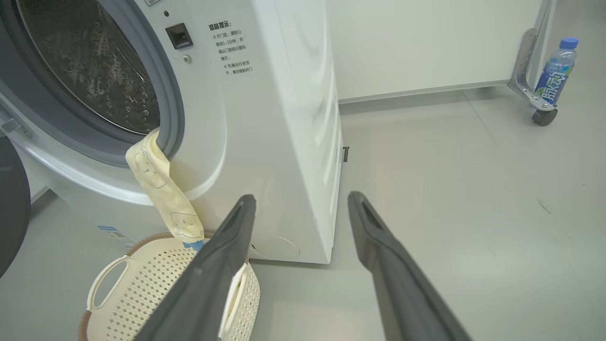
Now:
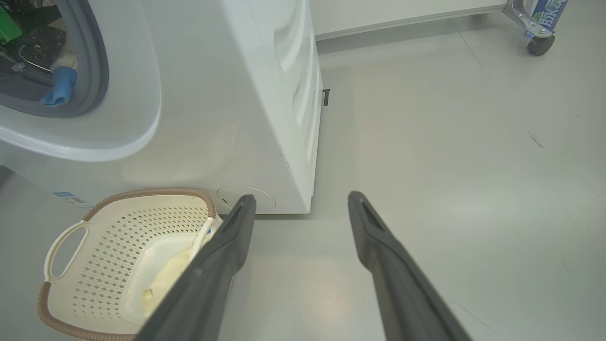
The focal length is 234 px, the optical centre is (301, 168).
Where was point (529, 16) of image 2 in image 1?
[532, 90]
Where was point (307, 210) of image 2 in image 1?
[327, 261]
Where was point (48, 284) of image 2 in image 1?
[89, 313]
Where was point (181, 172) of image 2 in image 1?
[221, 219]
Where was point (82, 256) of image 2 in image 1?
[120, 289]
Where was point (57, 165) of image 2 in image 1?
[115, 204]
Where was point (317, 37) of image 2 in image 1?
[340, 102]
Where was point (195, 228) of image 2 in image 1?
hidden
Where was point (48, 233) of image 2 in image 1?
[81, 262]
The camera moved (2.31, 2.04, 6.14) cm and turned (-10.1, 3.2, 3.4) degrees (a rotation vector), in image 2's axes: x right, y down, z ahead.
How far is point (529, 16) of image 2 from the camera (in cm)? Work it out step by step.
In image 1: (532, 90)
Lens distortion: too large to triangulate
Depth by eye ≈ 59.3 cm
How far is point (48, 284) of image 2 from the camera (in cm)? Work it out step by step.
In image 1: (89, 313)
Lens distortion: too large to triangulate
Depth by eye ≈ 35.4 cm
